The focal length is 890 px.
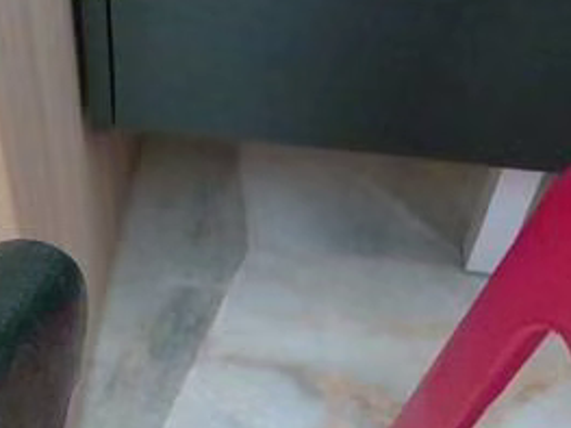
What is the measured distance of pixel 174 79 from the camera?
590 mm

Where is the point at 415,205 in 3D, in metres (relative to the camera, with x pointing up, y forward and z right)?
(0.008, 0.916, 0.136)

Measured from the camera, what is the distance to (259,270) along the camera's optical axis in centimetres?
83.5

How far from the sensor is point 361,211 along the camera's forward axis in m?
0.901

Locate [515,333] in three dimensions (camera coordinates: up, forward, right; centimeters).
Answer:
(-5.3, 38.2, 10.1)

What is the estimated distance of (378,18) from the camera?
553 millimetres

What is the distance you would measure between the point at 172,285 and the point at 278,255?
0.358 feet

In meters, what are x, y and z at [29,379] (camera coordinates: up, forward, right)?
(-0.016, 0.082, -0.024)

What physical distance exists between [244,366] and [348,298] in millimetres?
126

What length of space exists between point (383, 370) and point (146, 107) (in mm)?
321

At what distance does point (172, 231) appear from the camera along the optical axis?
856 mm

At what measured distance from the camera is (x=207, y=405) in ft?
2.375

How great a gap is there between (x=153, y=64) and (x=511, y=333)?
0.309m

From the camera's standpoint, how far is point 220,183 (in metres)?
0.909

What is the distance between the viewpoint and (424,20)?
1.817 ft

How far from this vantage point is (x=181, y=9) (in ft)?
1.812

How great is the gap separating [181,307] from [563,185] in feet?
1.611

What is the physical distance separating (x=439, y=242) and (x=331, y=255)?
0.373 feet
